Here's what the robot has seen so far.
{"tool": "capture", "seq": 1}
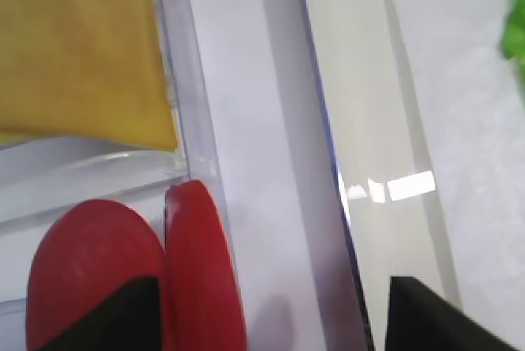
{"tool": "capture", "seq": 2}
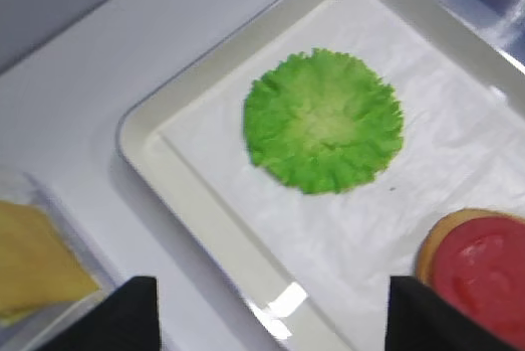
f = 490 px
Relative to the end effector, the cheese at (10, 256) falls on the left.
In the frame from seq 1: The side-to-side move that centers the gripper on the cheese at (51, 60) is 2.9 in to the left.
